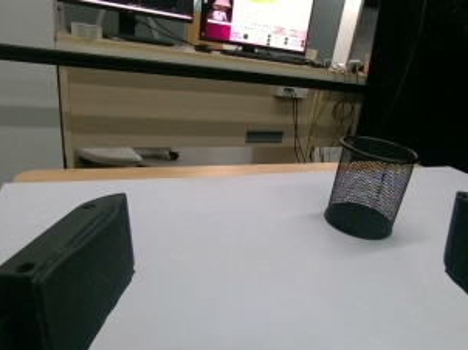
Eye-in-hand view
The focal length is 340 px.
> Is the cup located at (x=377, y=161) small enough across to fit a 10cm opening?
yes
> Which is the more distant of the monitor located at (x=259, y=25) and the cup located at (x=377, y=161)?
Probably the monitor.
